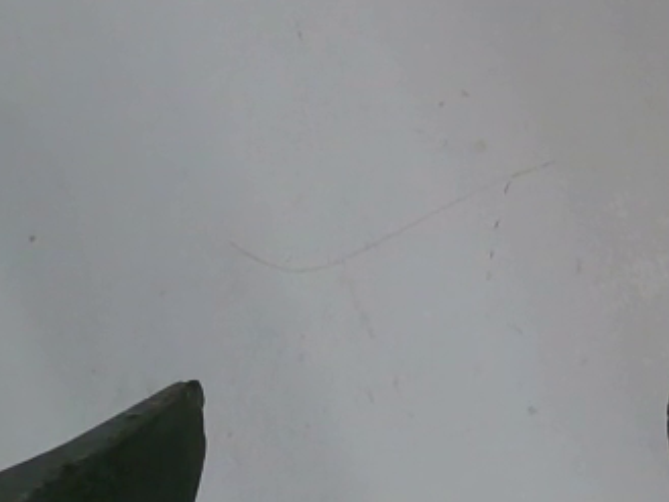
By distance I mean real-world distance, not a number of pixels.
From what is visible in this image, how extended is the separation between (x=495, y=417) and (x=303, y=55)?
0.20 m

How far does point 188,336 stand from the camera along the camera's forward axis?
39.4cm

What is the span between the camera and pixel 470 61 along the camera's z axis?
0.40m

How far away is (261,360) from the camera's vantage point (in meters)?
0.39

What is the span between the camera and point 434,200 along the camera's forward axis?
0.39 meters

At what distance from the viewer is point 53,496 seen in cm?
9.6

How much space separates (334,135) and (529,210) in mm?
105

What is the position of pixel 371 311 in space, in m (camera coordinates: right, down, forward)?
(0.018, 0.030, 0.393)

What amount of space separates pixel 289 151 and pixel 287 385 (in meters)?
0.12

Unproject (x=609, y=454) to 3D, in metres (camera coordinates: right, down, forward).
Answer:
(0.141, 0.104, 0.388)

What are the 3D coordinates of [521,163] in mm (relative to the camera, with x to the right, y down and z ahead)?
(95, -45, 394)

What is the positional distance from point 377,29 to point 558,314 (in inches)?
6.65

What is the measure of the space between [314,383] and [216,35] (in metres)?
0.18

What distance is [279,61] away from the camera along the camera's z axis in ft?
1.31

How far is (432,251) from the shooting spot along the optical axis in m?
0.39

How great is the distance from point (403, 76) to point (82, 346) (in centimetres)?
20.5

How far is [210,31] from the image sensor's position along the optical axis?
400 millimetres

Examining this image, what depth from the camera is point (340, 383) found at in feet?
1.29
